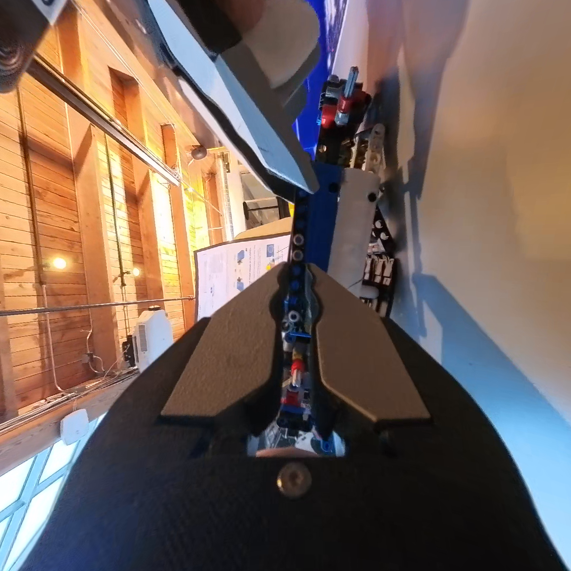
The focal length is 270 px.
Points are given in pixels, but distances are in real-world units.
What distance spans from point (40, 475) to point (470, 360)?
624.0 centimetres

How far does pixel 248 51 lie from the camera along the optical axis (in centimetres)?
11.3

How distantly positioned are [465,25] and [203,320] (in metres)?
0.127

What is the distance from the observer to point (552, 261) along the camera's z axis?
0.200 feet

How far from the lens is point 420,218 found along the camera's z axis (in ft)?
0.424

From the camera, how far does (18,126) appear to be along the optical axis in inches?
115.66

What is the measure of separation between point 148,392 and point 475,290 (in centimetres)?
10.6

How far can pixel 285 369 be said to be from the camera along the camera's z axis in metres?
0.152

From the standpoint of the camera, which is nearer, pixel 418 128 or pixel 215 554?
pixel 215 554

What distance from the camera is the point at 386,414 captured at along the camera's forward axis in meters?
0.063

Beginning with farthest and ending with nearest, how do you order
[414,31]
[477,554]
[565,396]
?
[414,31], [565,396], [477,554]

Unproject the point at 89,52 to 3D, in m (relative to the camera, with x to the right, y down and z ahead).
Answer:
(-2.770, -3.298, 4.068)

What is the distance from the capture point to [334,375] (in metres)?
0.073

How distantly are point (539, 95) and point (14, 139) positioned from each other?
4.170 metres

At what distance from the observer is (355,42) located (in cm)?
21.7

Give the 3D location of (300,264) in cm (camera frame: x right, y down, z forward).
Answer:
(0.8, -1.1, 14.3)

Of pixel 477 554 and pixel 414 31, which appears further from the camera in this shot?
pixel 414 31

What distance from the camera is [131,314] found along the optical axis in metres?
4.250

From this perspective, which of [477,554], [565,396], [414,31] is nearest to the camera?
[477,554]

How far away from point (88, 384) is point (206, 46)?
383.8cm

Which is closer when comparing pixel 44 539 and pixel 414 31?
pixel 44 539

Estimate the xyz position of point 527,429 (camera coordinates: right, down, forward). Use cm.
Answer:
(6.9, 4.1, 7.2)

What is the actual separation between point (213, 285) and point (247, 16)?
2.395 feet
